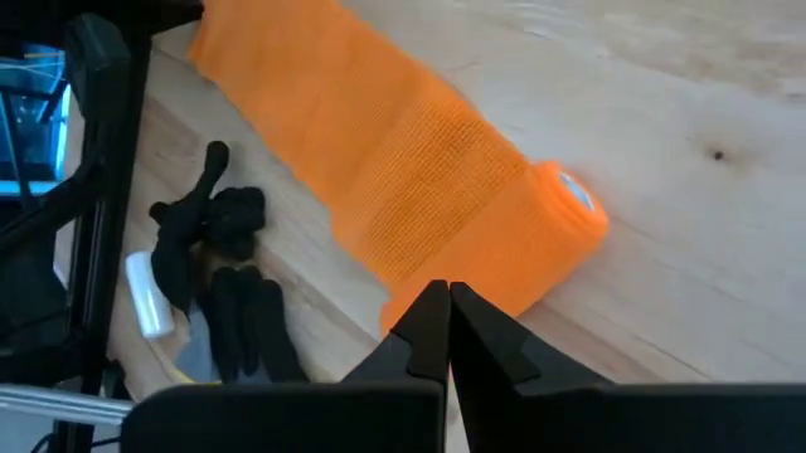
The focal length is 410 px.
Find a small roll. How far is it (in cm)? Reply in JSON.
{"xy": [153, 307], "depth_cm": 35.4}
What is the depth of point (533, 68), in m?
0.17
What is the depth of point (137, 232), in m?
0.40
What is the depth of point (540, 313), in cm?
17.8
